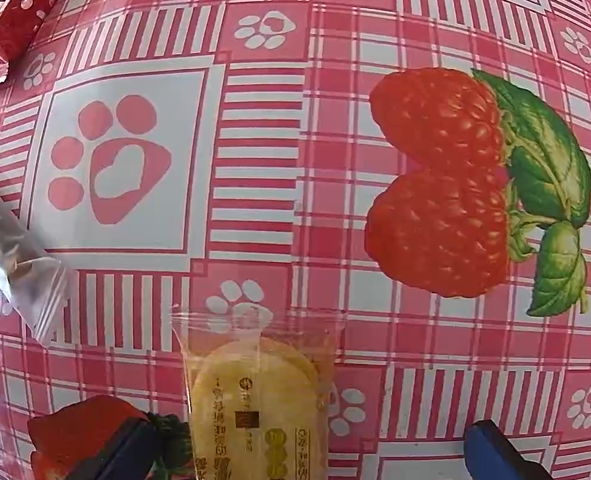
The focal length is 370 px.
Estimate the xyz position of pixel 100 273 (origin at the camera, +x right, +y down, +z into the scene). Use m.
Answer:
(-0.078, 0.010, 0.132)

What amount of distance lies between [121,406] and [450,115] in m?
0.171

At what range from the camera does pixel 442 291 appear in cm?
12.3

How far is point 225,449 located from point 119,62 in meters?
0.161

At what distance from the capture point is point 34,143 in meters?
0.140

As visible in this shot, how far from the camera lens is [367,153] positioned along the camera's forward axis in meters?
0.129

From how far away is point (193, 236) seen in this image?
0.428 ft

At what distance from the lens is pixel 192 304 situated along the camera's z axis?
0.128 metres

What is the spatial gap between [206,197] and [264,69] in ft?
0.183

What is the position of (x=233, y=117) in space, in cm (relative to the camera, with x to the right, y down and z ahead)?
(-2.3, -4.7, 13.4)

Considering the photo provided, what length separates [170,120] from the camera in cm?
13.5

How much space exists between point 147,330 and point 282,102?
0.325 feet

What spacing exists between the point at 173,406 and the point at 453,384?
0.352 feet

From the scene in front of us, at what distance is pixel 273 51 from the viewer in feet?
0.444

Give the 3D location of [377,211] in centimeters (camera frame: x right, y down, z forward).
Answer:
(2.8, -1.1, 12.7)

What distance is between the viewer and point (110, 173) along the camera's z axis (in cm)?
13.5

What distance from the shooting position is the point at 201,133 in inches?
5.27

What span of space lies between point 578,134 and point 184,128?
16.5cm
